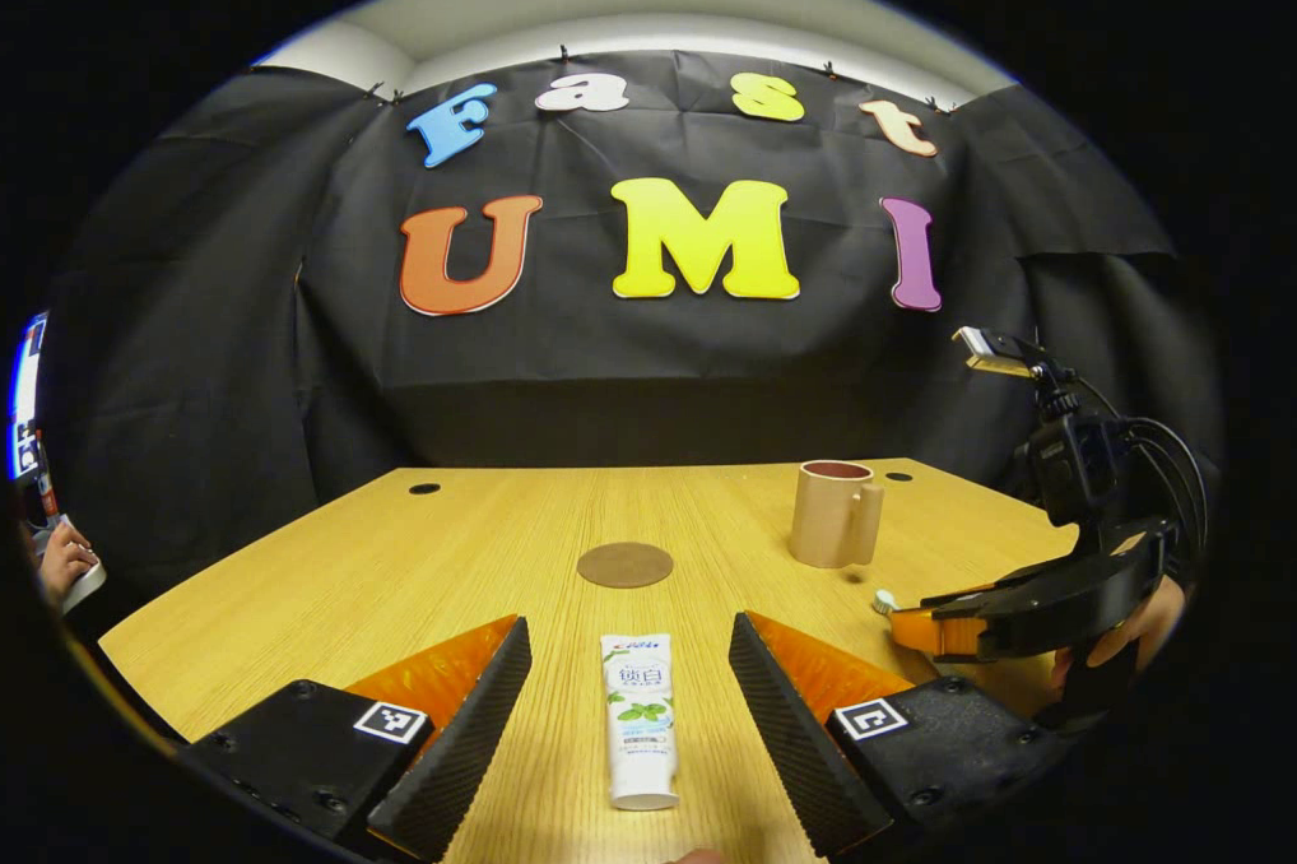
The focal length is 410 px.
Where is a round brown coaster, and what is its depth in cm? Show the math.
Location: (623, 565)
Opposite edges: (577, 564), (672, 564)
Size in pixels = 672 - 577 = 95 px
Physical size ≈ 9.0 cm
Depth = focal length * physical size / size in pixels = 410 * 9.0 / 95 = 38.8 cm
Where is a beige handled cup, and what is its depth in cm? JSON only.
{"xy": [838, 497], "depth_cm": 33.1}
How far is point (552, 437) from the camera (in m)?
0.721
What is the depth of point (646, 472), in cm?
70.8
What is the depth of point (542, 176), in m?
0.628
